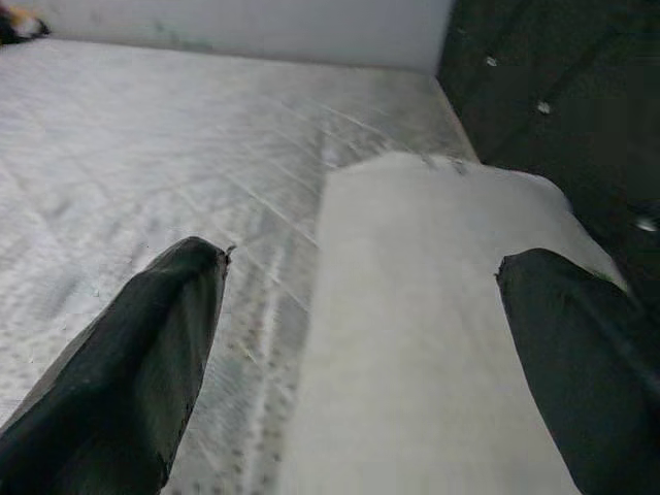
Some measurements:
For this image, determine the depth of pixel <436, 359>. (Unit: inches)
About 12.1 in
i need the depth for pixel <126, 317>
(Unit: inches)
About 2.5 in
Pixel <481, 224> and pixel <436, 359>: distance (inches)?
About 6.9 in
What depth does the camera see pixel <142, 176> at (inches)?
About 29.1 in
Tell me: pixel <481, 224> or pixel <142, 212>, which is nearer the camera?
Pixel <481, 224>
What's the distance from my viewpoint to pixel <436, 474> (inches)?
About 9.9 in
